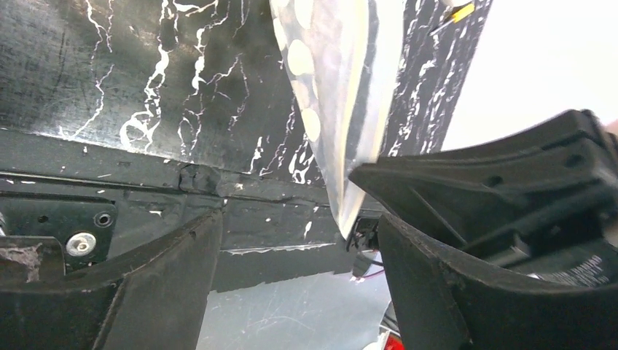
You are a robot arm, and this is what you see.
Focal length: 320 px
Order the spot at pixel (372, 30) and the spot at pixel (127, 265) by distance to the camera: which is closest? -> That's the spot at pixel (127, 265).
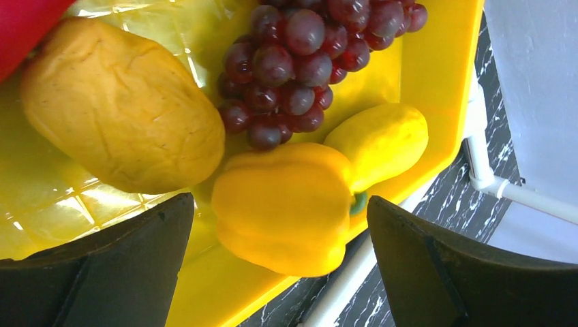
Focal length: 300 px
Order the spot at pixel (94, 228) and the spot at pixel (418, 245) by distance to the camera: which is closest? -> That's the spot at pixel (418, 245).
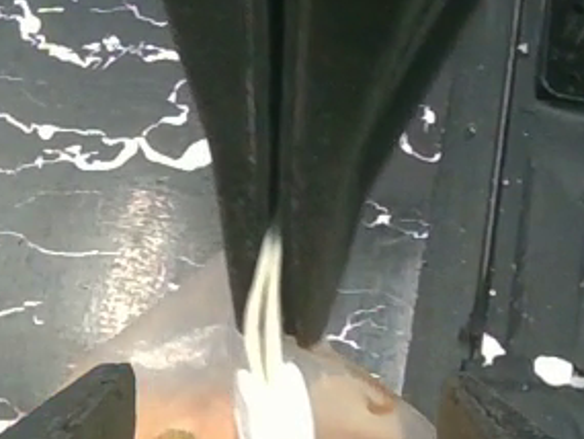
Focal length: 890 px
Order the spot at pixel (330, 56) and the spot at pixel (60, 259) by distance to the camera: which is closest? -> That's the spot at pixel (330, 56).
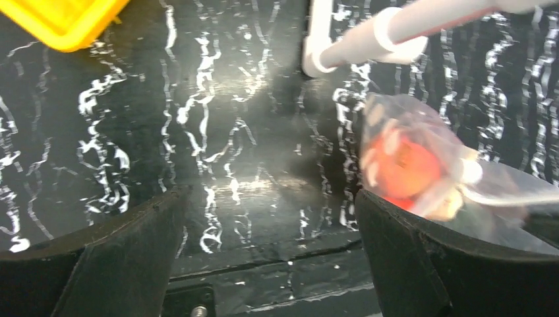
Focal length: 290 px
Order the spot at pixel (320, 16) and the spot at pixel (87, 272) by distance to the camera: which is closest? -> That's the spot at pixel (87, 272).
